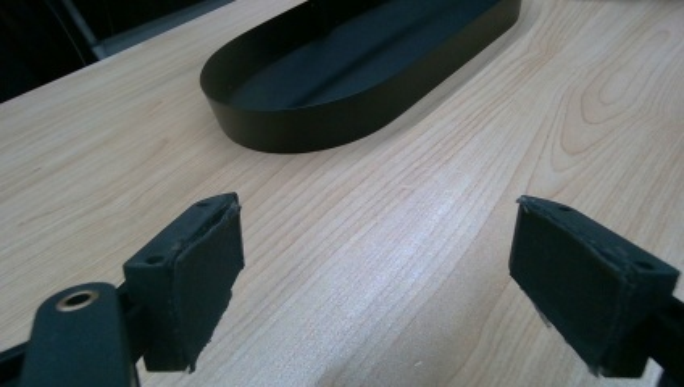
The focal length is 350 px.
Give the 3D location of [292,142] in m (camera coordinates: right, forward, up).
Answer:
(-0.029, 0.207, 0.030)

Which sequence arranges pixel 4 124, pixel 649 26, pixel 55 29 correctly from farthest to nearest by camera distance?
pixel 55 29 → pixel 4 124 → pixel 649 26

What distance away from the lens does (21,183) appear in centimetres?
23.7

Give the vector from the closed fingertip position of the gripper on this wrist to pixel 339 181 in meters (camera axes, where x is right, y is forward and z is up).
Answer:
(-0.011, 0.075, 0.014)

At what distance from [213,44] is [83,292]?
14.42 inches

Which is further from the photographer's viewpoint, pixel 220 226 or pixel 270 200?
pixel 270 200

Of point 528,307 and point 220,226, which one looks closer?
point 220,226

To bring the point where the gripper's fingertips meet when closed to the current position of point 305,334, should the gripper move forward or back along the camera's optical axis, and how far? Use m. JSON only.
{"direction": "forward", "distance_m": 0.019}

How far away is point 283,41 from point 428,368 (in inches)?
11.22

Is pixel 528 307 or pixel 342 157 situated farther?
pixel 342 157

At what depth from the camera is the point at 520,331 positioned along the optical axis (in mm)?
120

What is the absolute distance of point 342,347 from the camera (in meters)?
0.126

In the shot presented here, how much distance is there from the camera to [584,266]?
6.9 cm

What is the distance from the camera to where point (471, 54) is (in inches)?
10.03

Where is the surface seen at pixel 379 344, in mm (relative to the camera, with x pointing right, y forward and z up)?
(13, 125, -54)

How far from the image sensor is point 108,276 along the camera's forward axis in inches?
6.58

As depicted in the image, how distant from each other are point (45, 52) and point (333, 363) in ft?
5.064

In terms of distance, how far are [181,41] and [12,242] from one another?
0.284 m

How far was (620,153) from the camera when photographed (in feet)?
0.554

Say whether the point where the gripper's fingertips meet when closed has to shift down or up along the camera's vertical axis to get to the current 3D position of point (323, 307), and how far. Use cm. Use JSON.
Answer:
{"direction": "down", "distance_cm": 3.8}

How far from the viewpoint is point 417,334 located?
0.125 m

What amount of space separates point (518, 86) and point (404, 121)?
0.260 ft

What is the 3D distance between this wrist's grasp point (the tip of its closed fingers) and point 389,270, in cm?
4.1

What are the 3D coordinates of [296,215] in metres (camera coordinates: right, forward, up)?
(-0.023, 0.176, -0.011)

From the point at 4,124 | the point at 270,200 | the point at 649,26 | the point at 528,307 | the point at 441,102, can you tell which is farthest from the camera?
the point at 4,124

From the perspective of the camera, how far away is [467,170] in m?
0.179

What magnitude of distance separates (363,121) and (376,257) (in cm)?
8.9
